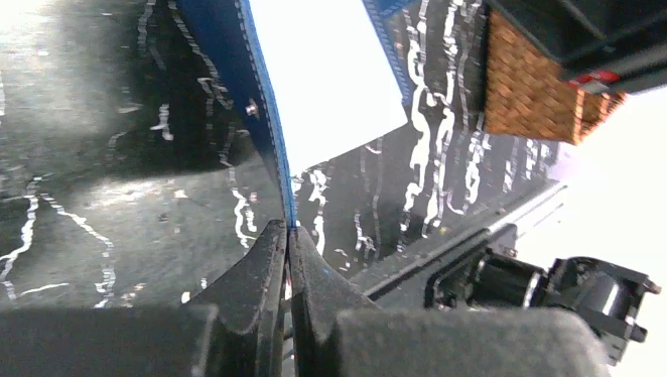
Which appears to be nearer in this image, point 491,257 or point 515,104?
point 515,104

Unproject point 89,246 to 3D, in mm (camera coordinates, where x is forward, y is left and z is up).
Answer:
(180, 106, -25)

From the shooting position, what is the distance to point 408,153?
1.202ft

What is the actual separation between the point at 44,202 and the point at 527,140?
1.858 ft

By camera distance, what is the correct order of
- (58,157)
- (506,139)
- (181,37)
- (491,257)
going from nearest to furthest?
(58,157), (181,37), (491,257), (506,139)

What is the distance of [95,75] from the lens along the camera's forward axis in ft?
0.552

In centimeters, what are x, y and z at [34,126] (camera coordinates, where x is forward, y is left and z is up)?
(15.5, 11.4, 2.4)

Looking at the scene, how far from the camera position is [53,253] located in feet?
0.554

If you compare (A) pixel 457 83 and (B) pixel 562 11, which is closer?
(B) pixel 562 11

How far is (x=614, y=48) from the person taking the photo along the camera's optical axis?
0.148 meters

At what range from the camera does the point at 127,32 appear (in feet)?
0.574

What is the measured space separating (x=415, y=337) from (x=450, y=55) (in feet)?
1.274

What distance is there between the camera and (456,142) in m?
0.431

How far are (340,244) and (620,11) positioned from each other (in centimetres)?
22.1

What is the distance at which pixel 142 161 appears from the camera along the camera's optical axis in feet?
0.628

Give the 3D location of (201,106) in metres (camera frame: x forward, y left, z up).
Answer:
(0.210, 0.066, 0.041)

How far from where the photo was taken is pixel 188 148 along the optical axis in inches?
8.25

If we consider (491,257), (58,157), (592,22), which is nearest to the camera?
(592,22)

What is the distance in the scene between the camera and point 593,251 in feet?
2.237

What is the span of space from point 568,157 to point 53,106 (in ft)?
2.260

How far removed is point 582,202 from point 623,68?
599 mm

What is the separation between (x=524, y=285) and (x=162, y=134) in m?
0.367

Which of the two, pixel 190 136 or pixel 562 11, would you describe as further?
pixel 190 136
